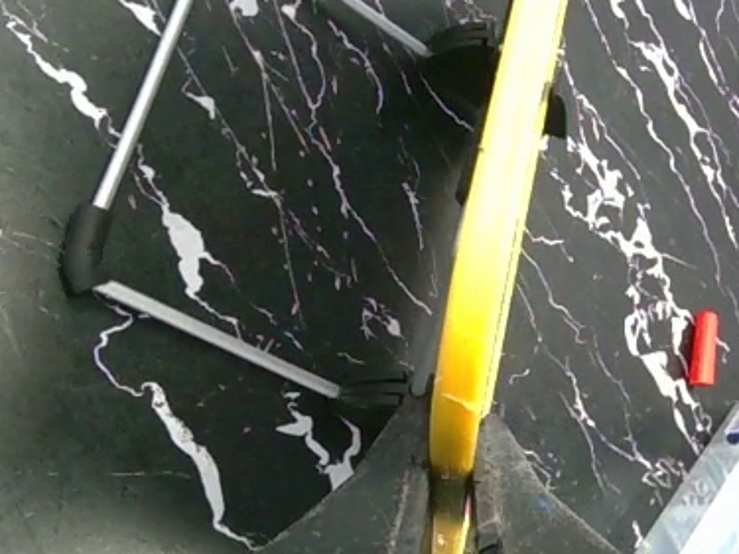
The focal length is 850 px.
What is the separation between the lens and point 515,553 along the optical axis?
0.081 metres

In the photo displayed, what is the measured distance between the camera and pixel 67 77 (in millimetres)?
278

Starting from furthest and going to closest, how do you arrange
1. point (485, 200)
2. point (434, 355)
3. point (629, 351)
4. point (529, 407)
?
point (629, 351) → point (529, 407) → point (434, 355) → point (485, 200)

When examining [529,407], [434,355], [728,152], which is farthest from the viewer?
[728,152]

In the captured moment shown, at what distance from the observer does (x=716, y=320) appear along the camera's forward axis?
0.457 meters

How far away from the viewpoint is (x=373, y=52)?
355 millimetres

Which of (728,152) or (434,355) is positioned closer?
(434,355)

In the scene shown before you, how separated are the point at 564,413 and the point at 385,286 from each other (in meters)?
0.106

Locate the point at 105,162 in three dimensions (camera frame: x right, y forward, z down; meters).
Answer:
(-0.081, 0.278, -0.035)

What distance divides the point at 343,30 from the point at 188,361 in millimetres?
152

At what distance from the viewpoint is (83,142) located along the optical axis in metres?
0.276

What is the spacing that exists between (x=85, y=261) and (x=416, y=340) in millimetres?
127

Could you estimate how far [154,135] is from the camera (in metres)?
0.290

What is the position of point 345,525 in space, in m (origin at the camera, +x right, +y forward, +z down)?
(-0.002, 0.091, 0.027)

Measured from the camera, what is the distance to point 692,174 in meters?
0.476

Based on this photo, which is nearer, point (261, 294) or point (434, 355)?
point (261, 294)

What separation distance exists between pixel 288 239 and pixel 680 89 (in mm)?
292

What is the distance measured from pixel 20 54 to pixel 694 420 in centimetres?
34.4

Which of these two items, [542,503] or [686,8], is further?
[686,8]

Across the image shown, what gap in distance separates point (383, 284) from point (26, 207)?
12.7cm

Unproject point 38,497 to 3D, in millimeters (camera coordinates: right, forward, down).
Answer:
(-91, 243, 61)

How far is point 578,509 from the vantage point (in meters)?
0.363

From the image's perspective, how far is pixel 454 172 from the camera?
0.365m
